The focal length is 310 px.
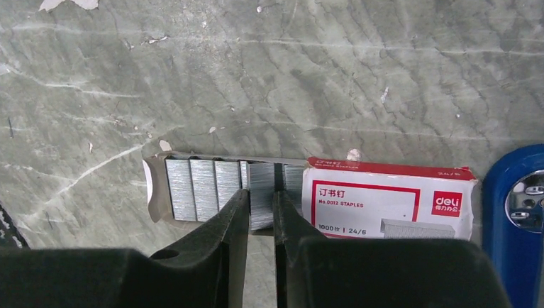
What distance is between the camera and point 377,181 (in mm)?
132

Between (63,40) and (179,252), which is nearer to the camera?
(179,252)

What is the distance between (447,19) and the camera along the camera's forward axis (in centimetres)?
11.7

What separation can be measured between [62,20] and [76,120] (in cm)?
5.0

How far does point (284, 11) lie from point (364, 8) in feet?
0.107

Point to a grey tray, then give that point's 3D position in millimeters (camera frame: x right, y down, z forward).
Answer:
(154, 199), at (-64, 24, 167)

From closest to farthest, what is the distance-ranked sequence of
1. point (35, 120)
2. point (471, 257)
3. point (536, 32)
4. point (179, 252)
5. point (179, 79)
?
point (471, 257) → point (179, 252) → point (536, 32) → point (179, 79) → point (35, 120)

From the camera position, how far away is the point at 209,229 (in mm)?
93

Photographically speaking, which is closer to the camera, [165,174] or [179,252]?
[179,252]

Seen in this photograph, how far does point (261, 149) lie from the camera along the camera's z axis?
0.150 metres

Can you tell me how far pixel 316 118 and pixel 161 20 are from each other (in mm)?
83

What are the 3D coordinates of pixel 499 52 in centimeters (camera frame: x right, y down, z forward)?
(8.7, -3.9, 11.6)

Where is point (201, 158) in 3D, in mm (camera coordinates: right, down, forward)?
(-35, 2, 154)

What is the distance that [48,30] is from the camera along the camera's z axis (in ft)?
0.505

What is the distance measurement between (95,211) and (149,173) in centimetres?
5.6

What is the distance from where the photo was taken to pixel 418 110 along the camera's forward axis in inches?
5.08

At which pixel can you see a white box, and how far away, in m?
[365,202], 0.136 m

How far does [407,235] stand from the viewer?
0.447ft

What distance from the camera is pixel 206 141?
15.5 centimetres
